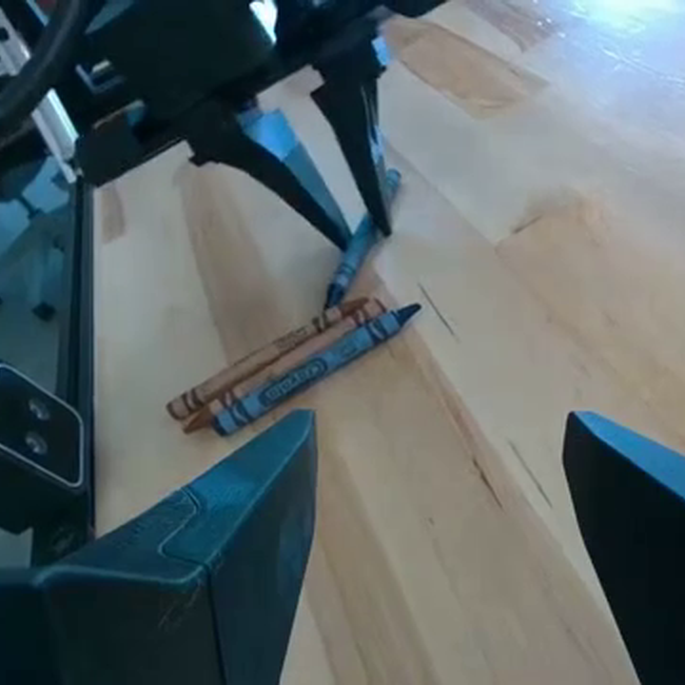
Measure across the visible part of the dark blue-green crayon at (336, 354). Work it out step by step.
Physical size ≈ 9.3 cm
Edge pixels: (216, 427), (420, 305)
Size in pixels = √((420 − 216)² + (427 − 305)²) = 238 px
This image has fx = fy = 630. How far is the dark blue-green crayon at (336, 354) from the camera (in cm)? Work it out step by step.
Depth = focal length × physical size ÷ size in pixels = 630 × 9.3 ÷ 238 = 24.6 cm
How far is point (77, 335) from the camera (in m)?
0.339
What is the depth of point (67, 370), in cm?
31.0
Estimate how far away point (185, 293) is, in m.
0.325
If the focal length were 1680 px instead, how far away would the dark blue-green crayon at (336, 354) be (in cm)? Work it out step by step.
Depth = focal length × physical size ÷ size in pixels = 1680 × 9.3 ÷ 238 = 65.6 cm
